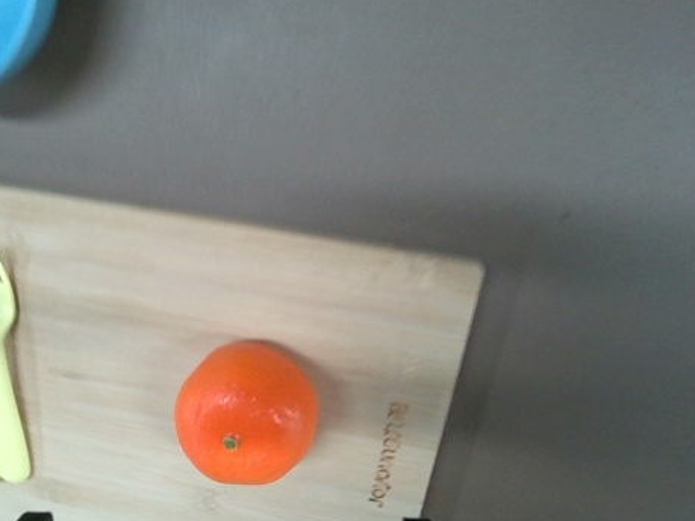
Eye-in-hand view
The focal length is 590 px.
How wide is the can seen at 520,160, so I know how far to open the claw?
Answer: No can in view, so I can't say.
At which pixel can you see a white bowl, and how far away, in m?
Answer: There isn't a white bowl in this view.
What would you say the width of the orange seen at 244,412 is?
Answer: 0.074 m.
